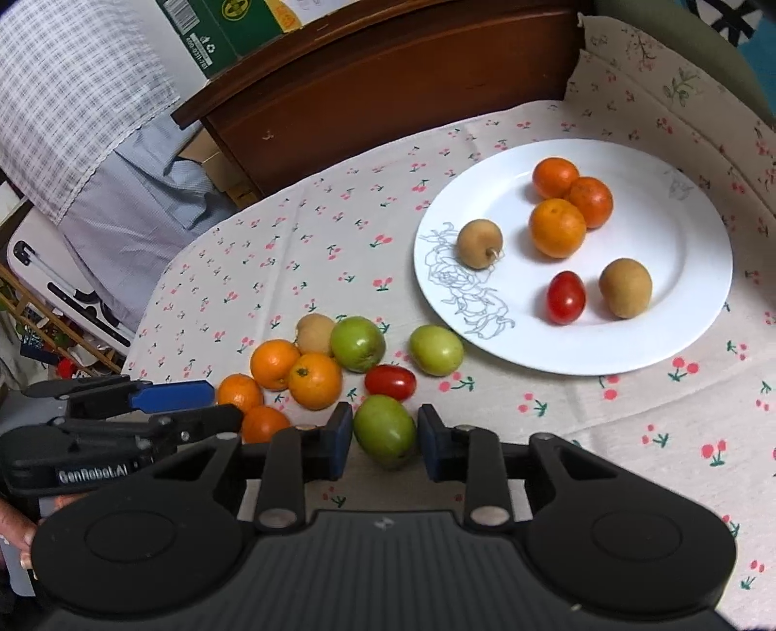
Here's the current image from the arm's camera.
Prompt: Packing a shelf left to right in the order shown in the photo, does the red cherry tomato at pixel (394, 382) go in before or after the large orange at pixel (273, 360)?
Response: After.

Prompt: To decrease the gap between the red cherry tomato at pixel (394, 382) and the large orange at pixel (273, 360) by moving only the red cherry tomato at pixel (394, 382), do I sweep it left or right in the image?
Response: Left.

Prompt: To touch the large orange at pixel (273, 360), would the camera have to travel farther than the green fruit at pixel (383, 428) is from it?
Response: Yes.

